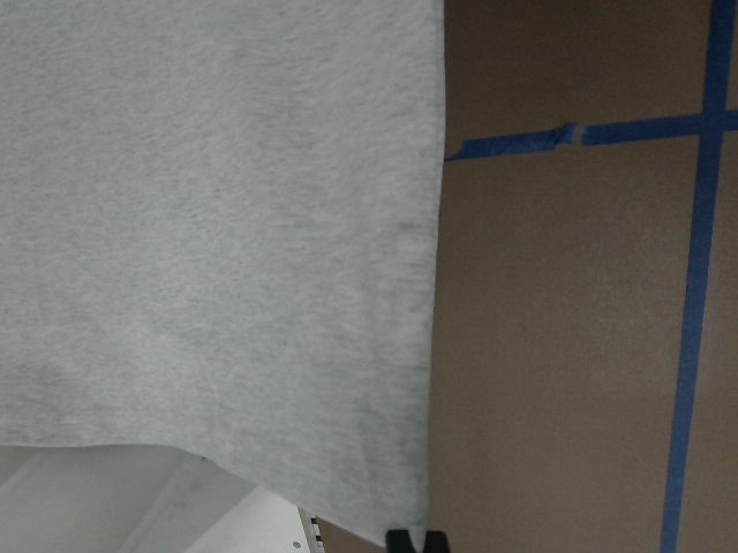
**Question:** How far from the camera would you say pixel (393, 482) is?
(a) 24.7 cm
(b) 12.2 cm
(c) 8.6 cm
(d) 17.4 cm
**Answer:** d

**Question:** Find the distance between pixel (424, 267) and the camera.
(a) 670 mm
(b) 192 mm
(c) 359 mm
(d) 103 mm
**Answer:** b

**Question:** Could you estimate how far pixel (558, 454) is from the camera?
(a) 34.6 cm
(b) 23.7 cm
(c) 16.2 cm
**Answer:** a

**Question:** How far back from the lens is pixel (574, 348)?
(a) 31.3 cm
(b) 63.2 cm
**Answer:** a

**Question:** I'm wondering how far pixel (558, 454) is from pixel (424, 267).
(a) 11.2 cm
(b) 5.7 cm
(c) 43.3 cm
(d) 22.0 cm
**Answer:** d

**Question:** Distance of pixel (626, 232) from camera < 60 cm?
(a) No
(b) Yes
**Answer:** b

